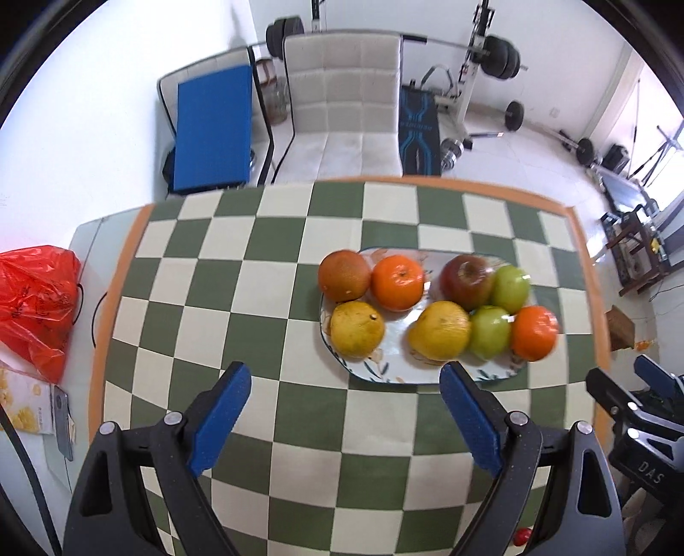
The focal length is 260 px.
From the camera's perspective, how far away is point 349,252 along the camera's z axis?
0.851 feet

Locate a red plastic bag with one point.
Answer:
(36, 300)

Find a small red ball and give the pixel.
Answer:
(523,536)

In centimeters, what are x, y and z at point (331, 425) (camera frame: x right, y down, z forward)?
(-1.3, 14.9, 26.2)

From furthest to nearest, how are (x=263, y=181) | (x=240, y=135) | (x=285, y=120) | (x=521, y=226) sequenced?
(x=285, y=120) > (x=263, y=181) > (x=240, y=135) > (x=521, y=226)

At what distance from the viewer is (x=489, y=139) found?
1.471m

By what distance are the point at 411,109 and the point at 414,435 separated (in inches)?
65.19

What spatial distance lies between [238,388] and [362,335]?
0.152m

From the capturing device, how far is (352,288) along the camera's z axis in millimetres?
251

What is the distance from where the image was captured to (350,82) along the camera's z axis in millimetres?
685

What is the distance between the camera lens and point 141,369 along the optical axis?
0.285 meters

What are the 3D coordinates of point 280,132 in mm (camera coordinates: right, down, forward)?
(-271, -668, 947)

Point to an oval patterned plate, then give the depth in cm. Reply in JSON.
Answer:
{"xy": [398, 371], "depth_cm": 26.5}

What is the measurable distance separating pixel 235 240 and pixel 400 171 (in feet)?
2.047

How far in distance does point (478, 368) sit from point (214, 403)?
275mm

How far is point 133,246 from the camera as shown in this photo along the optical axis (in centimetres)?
36.4

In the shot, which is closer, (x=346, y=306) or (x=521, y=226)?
(x=346, y=306)

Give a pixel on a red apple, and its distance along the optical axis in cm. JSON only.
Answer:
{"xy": [468, 282], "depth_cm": 25.1}

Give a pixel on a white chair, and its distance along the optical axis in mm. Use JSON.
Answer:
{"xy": [342, 107], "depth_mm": 775}

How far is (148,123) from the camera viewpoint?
2.001 ft

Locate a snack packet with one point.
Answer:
(30, 406)

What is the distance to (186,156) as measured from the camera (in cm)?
70.0

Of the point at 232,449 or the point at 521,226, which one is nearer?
the point at 232,449
